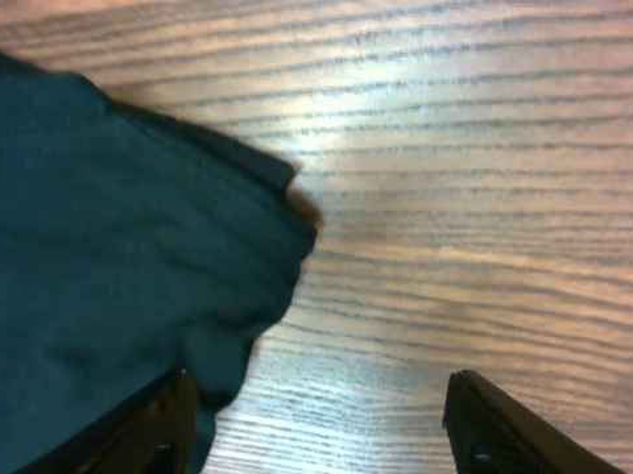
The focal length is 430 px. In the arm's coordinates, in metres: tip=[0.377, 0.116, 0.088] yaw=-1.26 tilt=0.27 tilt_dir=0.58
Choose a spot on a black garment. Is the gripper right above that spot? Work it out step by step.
Black garment: at (107, 238)
Going straight down, the gripper lands at: (336, 278)
Gap right in the image ≈ -0.106 m
Gap up in the image ≈ 0.015 m
Image right, in the arm's axes = (cos(yaw), sin(yaw)) = (cos(-1.26), sin(-1.26)) = (0.306, -0.952)
Image up, in the arm's axes = (-sin(yaw), cos(yaw)) = (0.952, 0.306)
Move = gap right × image right + gap up × image up = -0.106 × (0.306, -0.952) + 0.015 × (0.952, 0.306) = (-0.018, 0.106) m
Target = tip + move = (0.377, 0.116) + (-0.018, 0.106) = (0.359, 0.222) m
Length of the move = √((-0.018)² + 0.106²) = 0.108 m
Lined up (within 0.02 m)? 0.108 ≥ 0.02, so no
